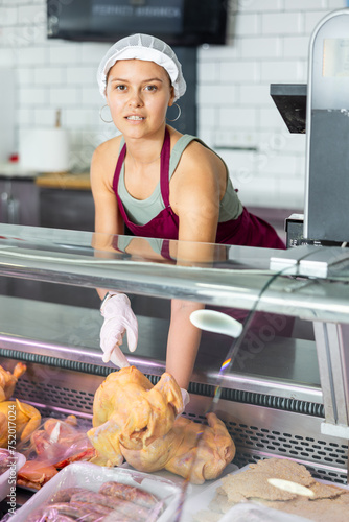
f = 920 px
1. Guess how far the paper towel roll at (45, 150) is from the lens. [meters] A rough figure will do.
4.39 meters
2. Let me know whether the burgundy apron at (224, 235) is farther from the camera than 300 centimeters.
No
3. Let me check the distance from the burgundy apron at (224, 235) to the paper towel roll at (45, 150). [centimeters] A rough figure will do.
222 centimeters
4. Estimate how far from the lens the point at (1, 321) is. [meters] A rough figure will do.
1.82 meters
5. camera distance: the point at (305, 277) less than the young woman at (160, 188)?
Yes
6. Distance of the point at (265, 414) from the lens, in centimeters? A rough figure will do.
159 centimeters
